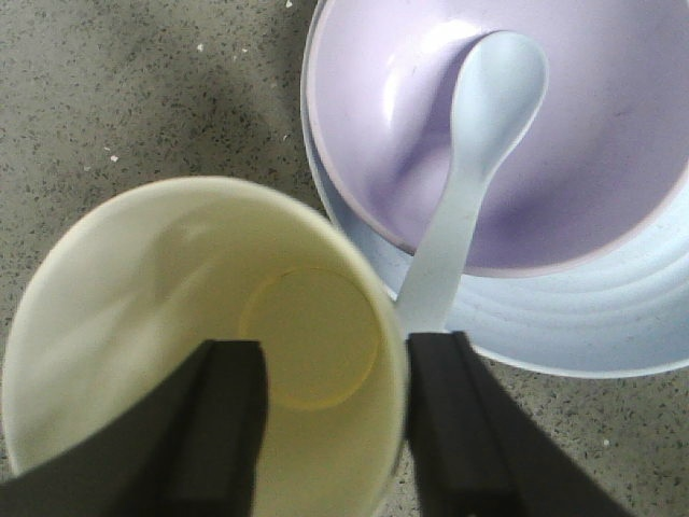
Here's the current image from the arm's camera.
<question>depth of the plate near (602,322)
[inches] A rough figure will do.</question>
<answer>about 9 in</answer>
<question>Find out if the bowl near (602,117) is farther than 3 in from the camera
Answer yes or no.</question>
<answer>yes</answer>
<question>Which has the larger distance to the camera, the spoon near (463,183) or the spot at (226,280)?</question>
<answer>the spoon near (463,183)</answer>
<question>How far does the camera sit from the spot at (282,396)? [inches] A rough figure will do.</question>
<answer>about 7 in</answer>
